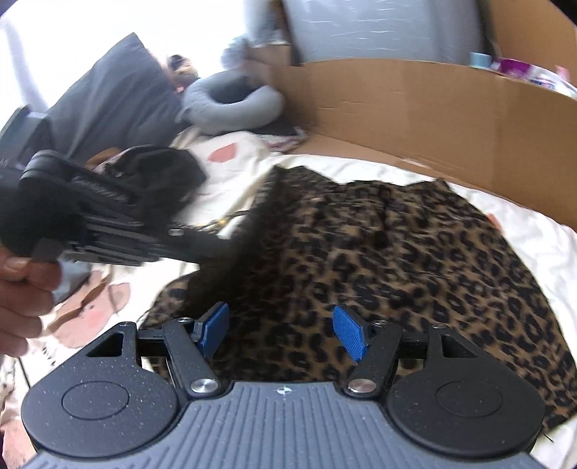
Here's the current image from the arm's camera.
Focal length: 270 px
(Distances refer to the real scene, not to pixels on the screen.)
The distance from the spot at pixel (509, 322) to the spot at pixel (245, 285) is 305 mm.
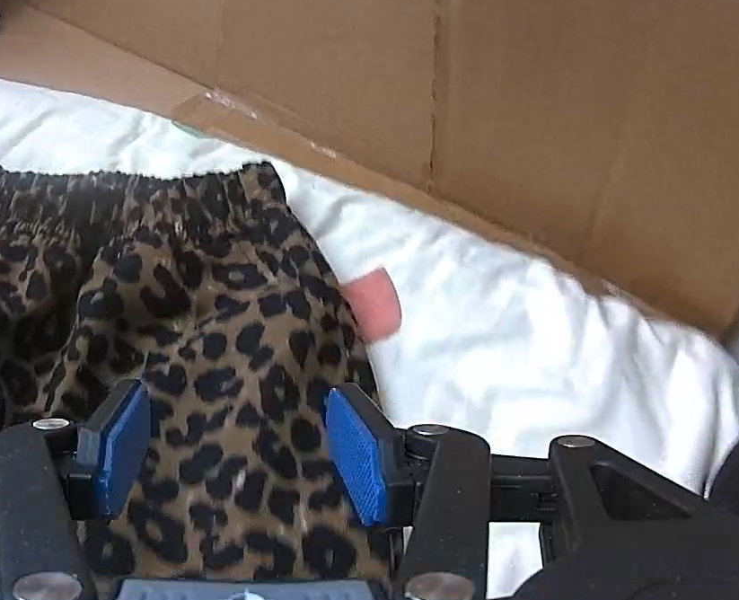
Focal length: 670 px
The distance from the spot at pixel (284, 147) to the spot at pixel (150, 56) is 190 mm.
